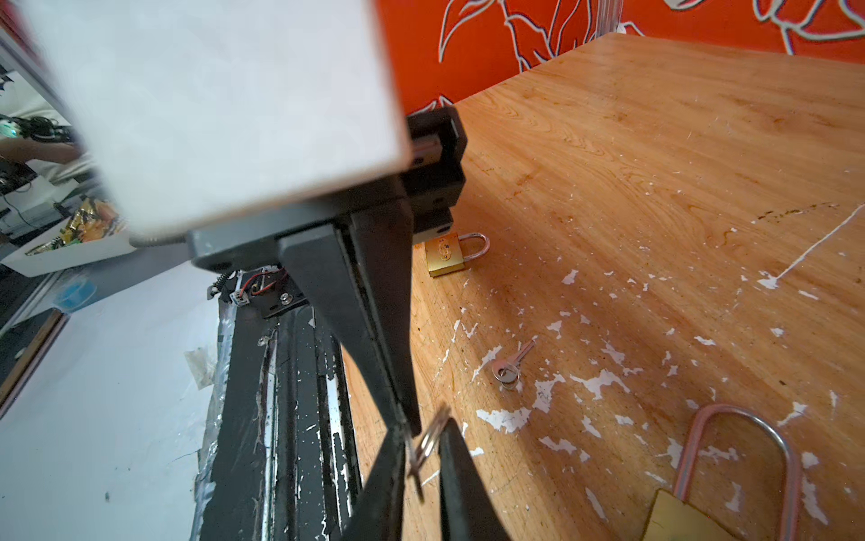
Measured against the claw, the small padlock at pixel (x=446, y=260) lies right.
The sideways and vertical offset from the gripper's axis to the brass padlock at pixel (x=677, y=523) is 13.4 cm to the right and 9.7 cm down.
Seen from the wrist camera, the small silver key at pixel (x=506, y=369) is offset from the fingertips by 7.0 cm to the right.
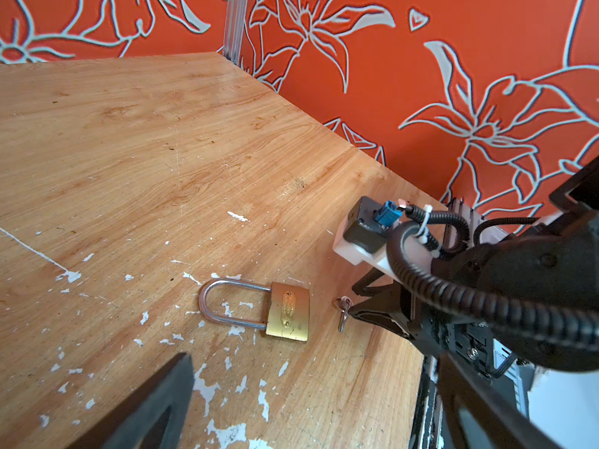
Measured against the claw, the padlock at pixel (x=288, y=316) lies left.
